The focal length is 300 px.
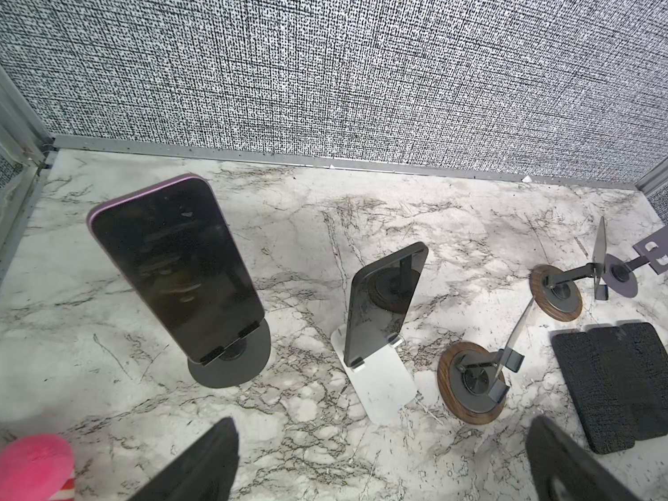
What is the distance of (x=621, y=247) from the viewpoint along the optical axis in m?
0.512

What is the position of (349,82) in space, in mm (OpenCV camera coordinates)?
(28, -231, 453)

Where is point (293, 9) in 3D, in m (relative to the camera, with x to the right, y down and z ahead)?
(-0.044, -0.271, 0.383)

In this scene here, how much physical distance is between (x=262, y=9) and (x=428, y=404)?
48.1 centimetres

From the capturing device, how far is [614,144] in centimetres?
55.9

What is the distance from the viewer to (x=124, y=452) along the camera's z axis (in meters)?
0.297

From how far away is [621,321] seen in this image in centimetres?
42.6

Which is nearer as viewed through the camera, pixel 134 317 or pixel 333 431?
pixel 333 431

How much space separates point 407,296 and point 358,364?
9.6cm

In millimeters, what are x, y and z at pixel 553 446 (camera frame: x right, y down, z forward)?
(59, 49, 69)

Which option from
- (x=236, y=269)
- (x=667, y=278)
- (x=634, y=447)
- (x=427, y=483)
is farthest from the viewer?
(x=667, y=278)

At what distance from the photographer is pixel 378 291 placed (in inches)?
9.24

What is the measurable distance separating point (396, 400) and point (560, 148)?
586 millimetres

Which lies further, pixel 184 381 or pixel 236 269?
pixel 184 381

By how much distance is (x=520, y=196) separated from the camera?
0.541 m

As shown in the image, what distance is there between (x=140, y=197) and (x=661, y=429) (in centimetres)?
64.6

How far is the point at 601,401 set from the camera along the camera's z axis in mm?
350

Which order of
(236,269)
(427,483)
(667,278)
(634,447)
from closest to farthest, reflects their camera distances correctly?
(236,269)
(427,483)
(634,447)
(667,278)

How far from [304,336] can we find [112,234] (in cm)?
21.4

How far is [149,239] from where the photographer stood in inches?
8.67

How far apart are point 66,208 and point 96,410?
231 millimetres

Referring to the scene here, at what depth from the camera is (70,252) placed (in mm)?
387

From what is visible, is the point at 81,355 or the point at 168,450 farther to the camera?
the point at 81,355
